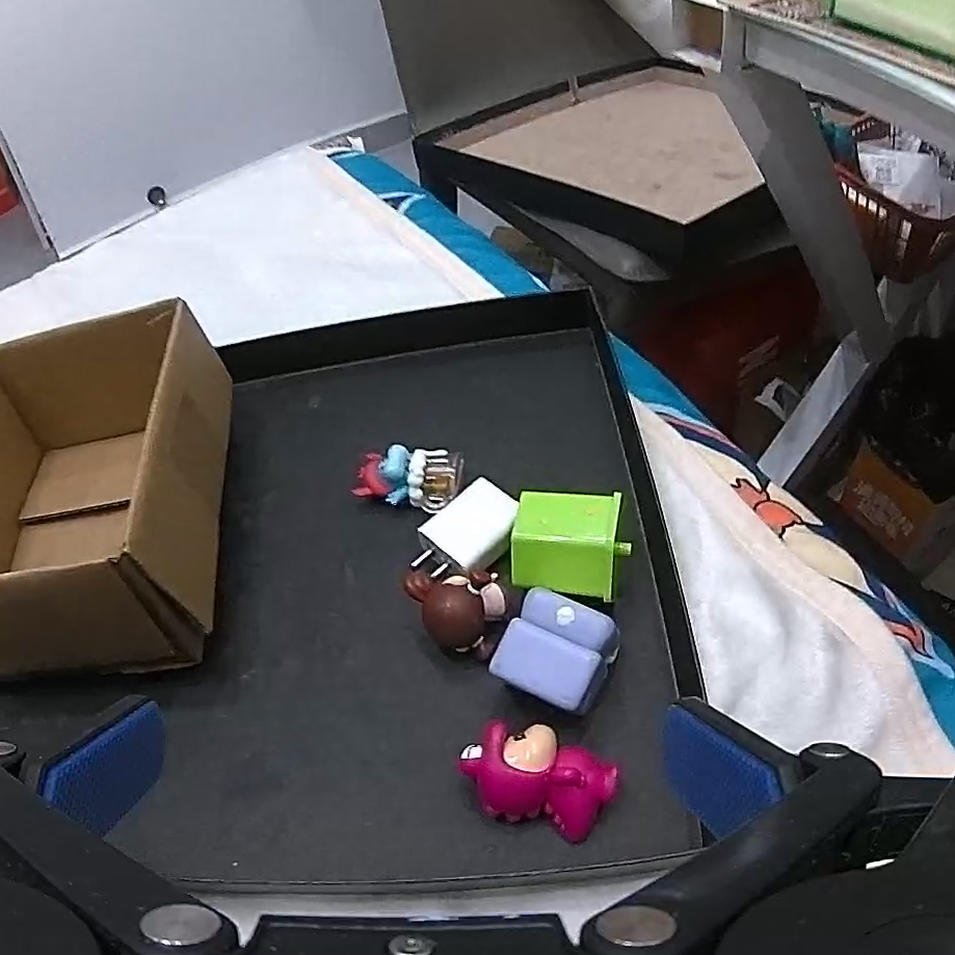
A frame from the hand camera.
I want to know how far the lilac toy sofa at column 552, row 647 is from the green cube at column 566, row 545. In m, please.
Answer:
About 0.049m
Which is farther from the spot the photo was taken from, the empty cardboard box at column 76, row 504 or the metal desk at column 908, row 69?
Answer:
The empty cardboard box
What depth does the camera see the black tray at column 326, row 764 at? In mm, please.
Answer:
About 335mm
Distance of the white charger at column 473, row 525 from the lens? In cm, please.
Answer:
About 37.9cm
